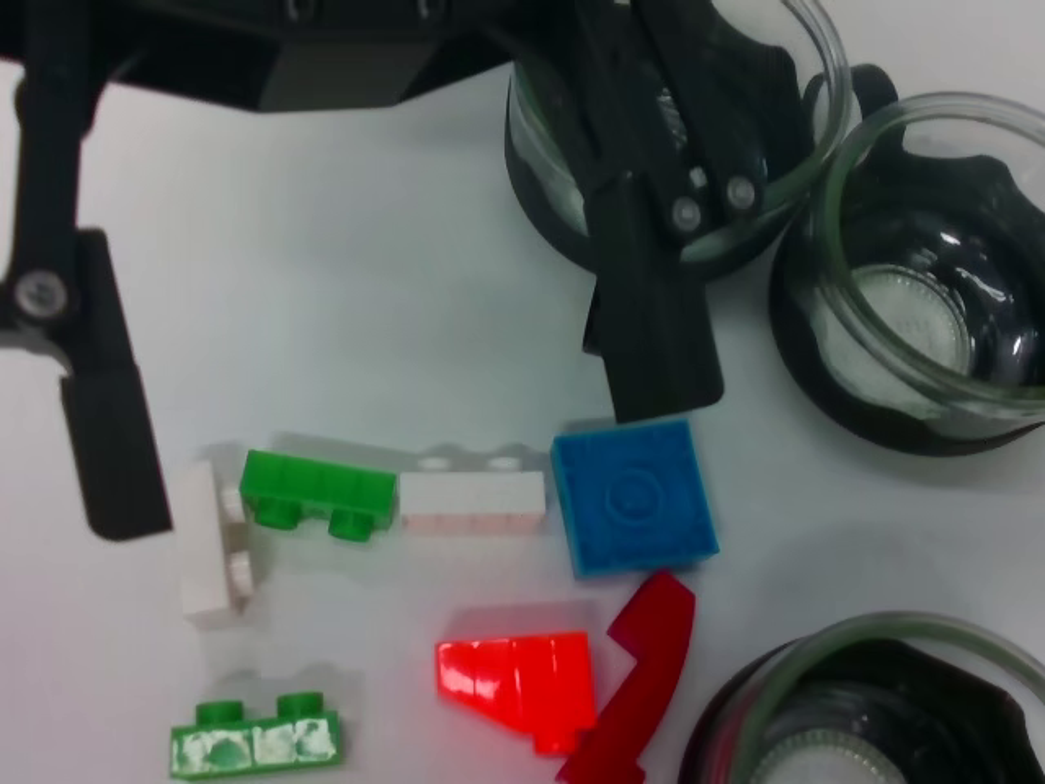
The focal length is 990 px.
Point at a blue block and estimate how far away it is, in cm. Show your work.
Position in the image: (632, 502)
Endpoints: (562, 511), (702, 488)
Apparent size = √((702 − 562)² + (511 − 488)²) = 142 px
Actual size ≈ 3.3 cm
Depth = focal length × actual size ÷ apparent size = 990 × 3.3 ÷ 142 = 23.0 cm
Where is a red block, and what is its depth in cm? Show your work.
Position in the image: (531, 685)
Endpoints: (461, 702), (593, 692)
Apparent size = √((593 − 461)² + (702 − 692)²) = 132 px
Actual size ≈ 2.7 cm
Depth = focal length × actual size ÷ apparent size = 990 × 2.7 ÷ 132 = 20.2 cm
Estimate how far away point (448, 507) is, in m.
0.211
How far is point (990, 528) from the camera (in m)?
0.237
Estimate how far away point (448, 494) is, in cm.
21.2
